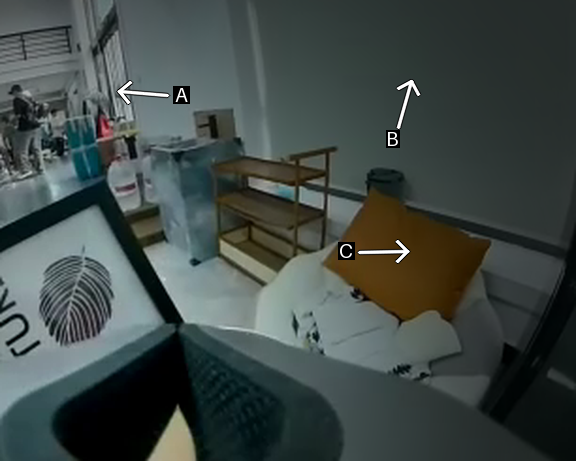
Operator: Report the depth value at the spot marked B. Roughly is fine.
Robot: Estimated at 1.2 m.
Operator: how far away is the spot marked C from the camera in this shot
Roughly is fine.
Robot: Depth: 1.1 m.
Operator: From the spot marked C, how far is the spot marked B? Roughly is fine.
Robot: Just about 0.7 m.
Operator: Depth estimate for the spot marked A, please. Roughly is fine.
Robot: About 3.9 m from the camera.
